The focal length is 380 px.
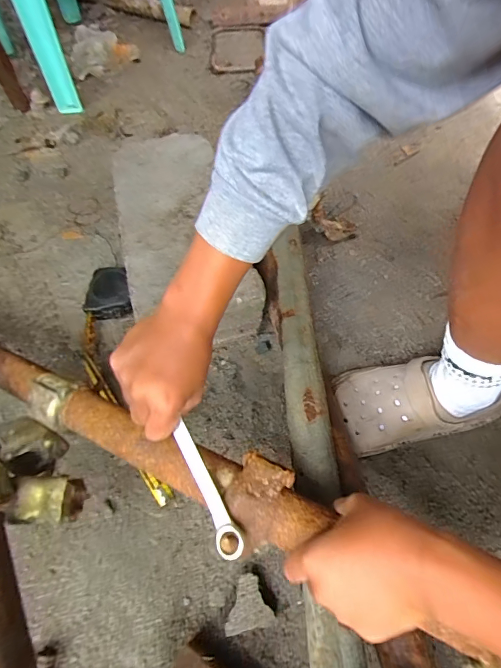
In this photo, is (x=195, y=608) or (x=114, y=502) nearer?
(x=195, y=608)

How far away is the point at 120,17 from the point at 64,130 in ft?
1.943

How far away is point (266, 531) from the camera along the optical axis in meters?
0.334

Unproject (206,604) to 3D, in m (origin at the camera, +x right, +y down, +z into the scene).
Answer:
(-0.053, 0.320, 0.454)

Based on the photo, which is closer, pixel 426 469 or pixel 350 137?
pixel 350 137

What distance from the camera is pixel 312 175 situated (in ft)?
0.924

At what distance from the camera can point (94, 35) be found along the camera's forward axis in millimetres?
1114

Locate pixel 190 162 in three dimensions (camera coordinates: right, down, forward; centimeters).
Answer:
(-10.4, -29.8, 66.5)

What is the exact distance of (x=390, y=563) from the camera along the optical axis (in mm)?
264

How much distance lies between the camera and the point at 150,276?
55.0 cm

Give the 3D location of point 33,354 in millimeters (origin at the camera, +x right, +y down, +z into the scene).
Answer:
(-357, 34, 631)

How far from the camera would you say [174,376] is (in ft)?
1.061

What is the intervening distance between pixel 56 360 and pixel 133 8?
121.3 centimetres

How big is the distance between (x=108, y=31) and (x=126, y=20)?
102 mm

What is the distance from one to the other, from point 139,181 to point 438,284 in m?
0.539

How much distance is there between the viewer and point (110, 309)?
2.068ft

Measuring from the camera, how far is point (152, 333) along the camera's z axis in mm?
341

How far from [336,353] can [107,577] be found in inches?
17.12

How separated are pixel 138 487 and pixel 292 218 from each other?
1.375ft

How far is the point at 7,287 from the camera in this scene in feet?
2.296

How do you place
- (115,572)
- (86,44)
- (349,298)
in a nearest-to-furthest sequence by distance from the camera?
(115,572), (349,298), (86,44)

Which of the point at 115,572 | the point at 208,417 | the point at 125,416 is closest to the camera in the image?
the point at 125,416

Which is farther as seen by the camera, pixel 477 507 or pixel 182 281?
pixel 477 507
